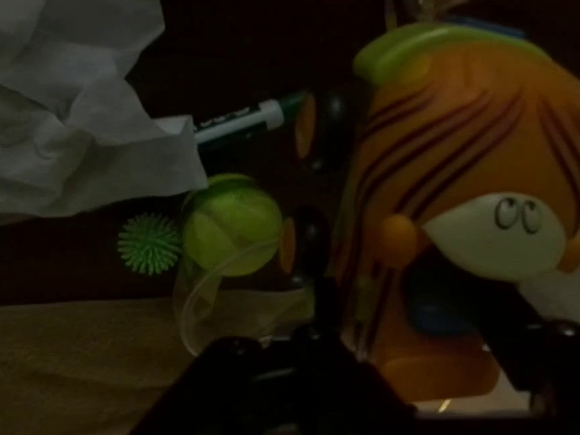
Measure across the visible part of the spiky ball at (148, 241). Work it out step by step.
Physical size: about 3.7 cm
Edge pixels: (136, 216), (163, 271)
Size in the image = sqrt((163 - 136)^2 + (271 - 216)^2) = 61 px
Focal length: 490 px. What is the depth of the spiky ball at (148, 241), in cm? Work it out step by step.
Depth = focal length * physical size / size in the image = 490 * 3.7 / 61 = 29.7 cm
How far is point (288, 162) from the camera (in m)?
0.334
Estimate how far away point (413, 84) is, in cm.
13.2
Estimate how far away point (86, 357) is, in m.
0.355
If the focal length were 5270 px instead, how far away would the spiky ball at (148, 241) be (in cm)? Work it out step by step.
Depth = focal length * physical size / size in the image = 5270 * 3.7 / 61 = 319.7 cm
